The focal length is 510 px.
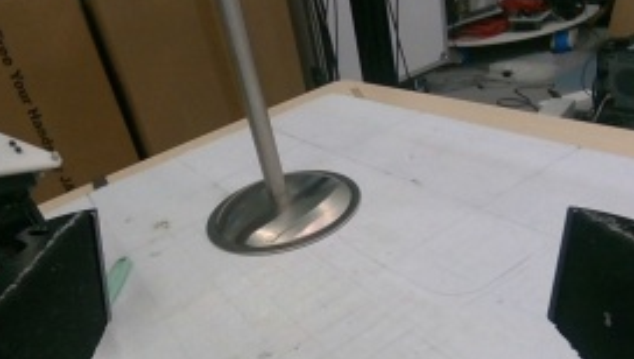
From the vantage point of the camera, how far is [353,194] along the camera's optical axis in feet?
1.570

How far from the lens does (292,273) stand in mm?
386

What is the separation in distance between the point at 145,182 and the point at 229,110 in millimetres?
1660

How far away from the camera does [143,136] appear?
6.871 feet

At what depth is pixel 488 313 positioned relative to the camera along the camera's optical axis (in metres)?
0.310

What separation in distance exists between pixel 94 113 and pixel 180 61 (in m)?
0.408

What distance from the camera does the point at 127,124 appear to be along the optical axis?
2114 millimetres

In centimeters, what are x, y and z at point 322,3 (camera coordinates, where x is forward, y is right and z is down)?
(205.3, 1.9, -69.2)

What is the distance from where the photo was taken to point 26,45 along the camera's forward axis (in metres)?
1.821

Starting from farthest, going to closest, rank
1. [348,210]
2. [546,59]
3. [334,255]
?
[546,59] → [348,210] → [334,255]

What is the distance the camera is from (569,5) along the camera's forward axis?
3.248m

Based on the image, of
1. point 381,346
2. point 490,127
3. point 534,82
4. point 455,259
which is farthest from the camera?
point 534,82

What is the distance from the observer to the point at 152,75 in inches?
80.21

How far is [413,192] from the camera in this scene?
0.463 meters

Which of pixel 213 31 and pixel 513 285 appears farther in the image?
pixel 213 31

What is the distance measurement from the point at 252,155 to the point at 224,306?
29.6 centimetres

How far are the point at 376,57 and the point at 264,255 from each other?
4.122 feet

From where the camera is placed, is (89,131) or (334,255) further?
(89,131)

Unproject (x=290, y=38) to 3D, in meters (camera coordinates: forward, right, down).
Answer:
(2.311, -0.124, -0.629)

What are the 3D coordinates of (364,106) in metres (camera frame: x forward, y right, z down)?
(0.711, 0.064, -0.100)

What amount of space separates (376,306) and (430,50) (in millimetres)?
2735

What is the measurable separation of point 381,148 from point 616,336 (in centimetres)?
49.1

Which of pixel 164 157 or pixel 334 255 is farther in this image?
pixel 164 157
